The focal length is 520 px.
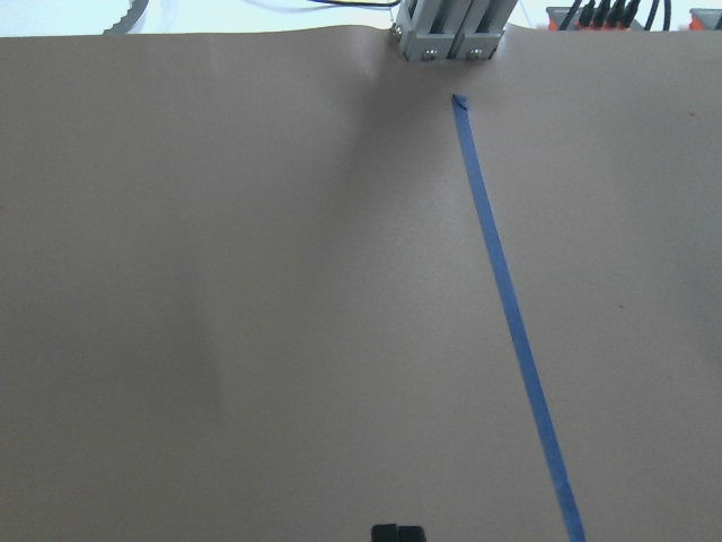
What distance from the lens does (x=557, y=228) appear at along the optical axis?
0.37 m

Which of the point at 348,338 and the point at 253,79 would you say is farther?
the point at 253,79

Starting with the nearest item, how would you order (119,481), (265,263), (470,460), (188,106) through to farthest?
(119,481) → (470,460) → (265,263) → (188,106)

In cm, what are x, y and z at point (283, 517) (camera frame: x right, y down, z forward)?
(-4.1, 12.9, 27.7)

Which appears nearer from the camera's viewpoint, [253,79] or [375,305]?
[375,305]

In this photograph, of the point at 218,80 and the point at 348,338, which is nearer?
the point at 348,338

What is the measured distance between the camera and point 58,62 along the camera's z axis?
348 millimetres

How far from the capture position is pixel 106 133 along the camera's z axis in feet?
1.11

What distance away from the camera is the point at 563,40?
43.8cm

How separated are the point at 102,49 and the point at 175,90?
59 mm

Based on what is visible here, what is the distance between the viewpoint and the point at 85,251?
31.0 cm

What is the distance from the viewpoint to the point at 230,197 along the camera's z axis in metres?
0.34

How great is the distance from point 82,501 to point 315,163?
0.784 feet

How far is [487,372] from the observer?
1.060 feet

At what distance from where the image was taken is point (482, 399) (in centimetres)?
31.6

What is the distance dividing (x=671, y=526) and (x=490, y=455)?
0.12 m

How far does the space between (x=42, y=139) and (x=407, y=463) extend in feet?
0.98

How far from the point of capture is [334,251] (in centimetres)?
33.7

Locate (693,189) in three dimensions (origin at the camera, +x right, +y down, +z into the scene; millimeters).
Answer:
(259, -66, 408)

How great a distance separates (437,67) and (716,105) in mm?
248

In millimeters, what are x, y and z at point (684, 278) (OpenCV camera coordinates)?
(232, 3, 376)

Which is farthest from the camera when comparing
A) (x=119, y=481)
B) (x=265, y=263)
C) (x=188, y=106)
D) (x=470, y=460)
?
(x=188, y=106)

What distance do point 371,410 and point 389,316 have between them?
5.8 centimetres
